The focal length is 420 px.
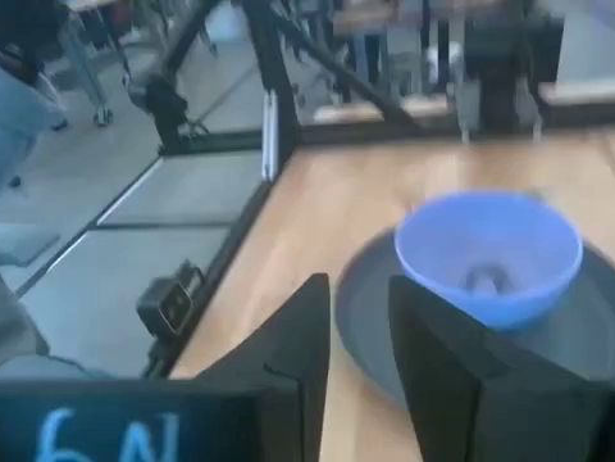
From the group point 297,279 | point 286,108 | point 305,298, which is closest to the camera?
point 305,298

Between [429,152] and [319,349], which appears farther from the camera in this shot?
[429,152]

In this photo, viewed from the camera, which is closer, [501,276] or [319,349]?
[319,349]

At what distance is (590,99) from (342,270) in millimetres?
560

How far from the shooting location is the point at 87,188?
10.048ft

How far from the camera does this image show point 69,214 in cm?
275.9

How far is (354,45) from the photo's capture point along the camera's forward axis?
205.4cm

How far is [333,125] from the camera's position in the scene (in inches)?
30.39

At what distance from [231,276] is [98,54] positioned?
516.8 cm

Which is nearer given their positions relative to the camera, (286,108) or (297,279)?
(297,279)

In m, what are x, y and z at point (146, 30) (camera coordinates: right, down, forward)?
(-1.802, -2.252, 4.698)

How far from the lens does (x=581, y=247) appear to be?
0.315 meters

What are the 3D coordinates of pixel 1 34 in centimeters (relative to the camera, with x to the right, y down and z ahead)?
(-32.7, -21.1, 45.3)

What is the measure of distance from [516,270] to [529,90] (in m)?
0.384

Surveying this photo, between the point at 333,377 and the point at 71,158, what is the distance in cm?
397.1

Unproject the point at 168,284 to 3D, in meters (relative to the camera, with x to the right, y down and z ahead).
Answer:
(-0.142, 0.055, 0.431)

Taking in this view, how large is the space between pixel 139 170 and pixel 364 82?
2.810m

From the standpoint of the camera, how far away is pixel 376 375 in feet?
1.146

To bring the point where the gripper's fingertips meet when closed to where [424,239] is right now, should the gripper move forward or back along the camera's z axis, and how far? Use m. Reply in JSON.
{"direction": "forward", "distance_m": 0.303}

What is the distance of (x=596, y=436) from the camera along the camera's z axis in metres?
0.037

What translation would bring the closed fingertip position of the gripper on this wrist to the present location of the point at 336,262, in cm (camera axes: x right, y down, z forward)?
(2.0, 1.9, 38.5)

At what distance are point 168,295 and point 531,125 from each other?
0.599 meters

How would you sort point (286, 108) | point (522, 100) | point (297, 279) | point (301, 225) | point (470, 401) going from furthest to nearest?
point (286, 108), point (522, 100), point (301, 225), point (297, 279), point (470, 401)

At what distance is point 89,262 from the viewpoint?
223.9 centimetres

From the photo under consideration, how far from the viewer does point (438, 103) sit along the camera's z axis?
791 mm

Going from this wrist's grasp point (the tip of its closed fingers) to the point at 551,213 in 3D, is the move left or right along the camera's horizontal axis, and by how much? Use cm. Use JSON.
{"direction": "right", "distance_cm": 20.0}

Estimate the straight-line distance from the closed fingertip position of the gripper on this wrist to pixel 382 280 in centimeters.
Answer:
34.6
